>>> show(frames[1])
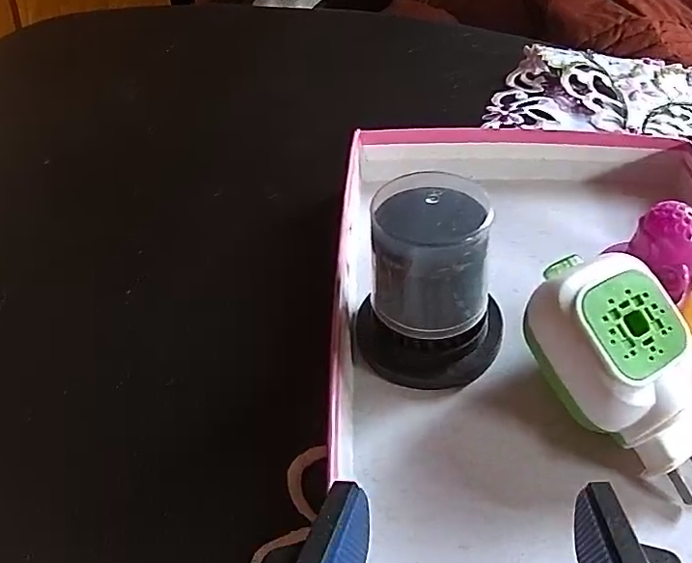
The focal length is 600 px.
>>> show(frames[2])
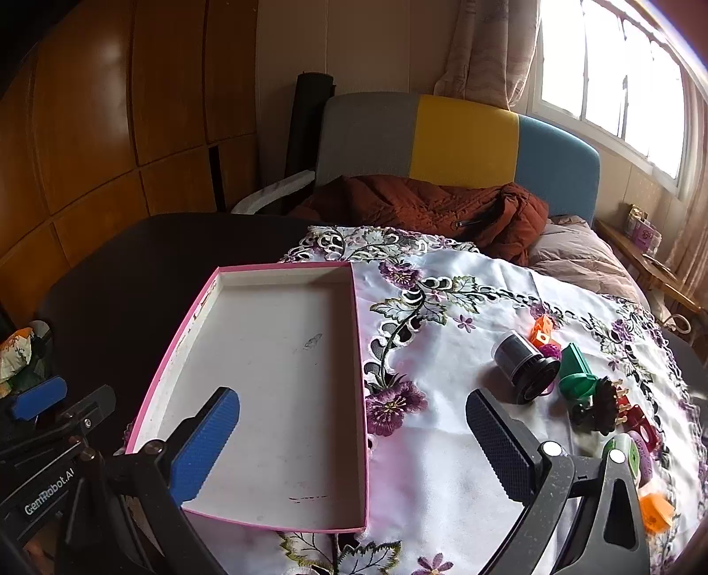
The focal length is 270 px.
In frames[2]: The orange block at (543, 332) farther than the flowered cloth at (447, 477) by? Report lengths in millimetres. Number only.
104
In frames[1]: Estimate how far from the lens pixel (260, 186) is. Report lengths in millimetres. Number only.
323
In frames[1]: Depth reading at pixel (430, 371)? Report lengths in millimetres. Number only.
211
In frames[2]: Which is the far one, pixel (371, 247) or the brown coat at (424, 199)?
brown coat at (424, 199)
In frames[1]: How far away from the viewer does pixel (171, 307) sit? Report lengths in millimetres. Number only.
263
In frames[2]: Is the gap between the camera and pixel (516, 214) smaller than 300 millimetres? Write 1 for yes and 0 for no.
0
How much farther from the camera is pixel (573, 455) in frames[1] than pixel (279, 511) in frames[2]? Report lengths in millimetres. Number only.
42
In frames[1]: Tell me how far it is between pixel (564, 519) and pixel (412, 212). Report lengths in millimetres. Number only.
111
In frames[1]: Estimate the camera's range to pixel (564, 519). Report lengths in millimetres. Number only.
171
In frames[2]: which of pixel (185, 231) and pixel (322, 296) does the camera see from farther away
pixel (185, 231)
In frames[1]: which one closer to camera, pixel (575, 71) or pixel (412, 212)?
pixel (412, 212)
